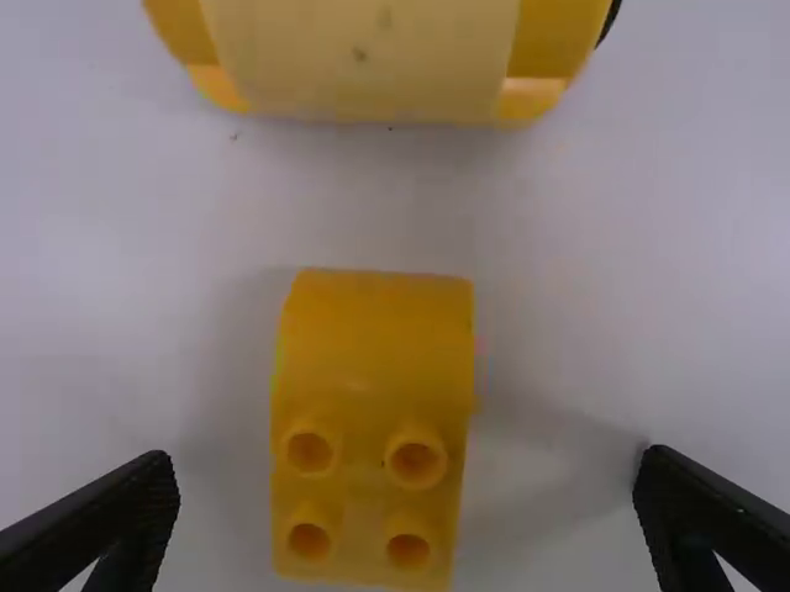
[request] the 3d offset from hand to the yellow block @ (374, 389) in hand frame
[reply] 0.005 meters left / 0.030 meters up / 0.012 meters back
